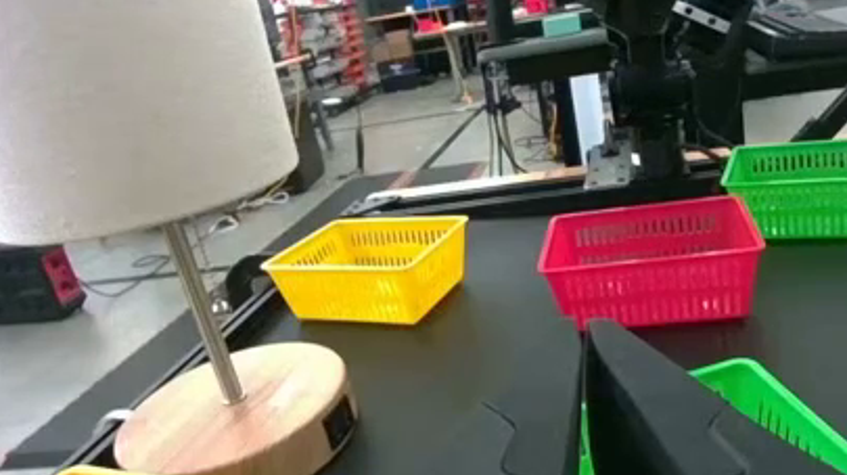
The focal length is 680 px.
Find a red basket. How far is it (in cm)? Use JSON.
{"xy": [643, 264], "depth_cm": 48.6}
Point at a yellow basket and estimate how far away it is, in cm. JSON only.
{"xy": [373, 270], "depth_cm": 56.0}
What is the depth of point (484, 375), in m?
0.492
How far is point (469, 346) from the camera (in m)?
0.533
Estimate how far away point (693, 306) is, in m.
0.502
